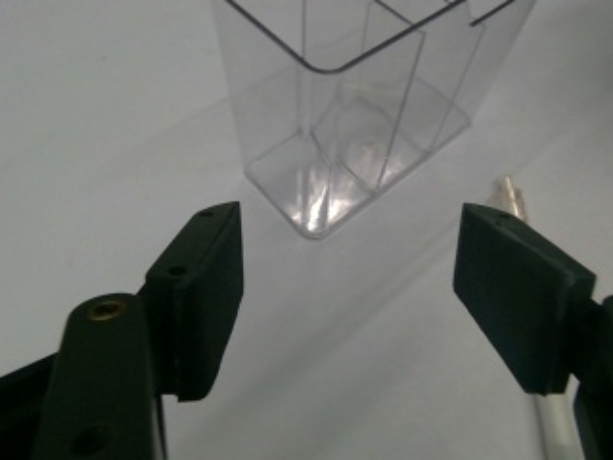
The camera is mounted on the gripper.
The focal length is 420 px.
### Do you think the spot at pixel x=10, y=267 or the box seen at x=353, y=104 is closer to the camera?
Between the box seen at x=353, y=104 and the spot at pixel x=10, y=267, the nearer to the camera turns out to be the box seen at x=353, y=104.

